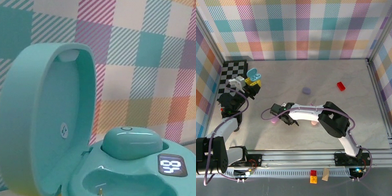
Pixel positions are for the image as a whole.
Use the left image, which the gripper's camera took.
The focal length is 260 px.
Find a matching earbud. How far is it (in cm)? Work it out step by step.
Pixel: (129, 142)
Edges: (132, 127), (132, 159)
Apparent size = 159 - 127 = 32 px
Actual size ≈ 1.1 cm
Distance from the camera = focal length * actual size / apparent size = 260 * 1.1 / 32 = 8.9 cm
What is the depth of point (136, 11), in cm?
60.7
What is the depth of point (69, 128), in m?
0.091
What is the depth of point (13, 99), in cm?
5.1
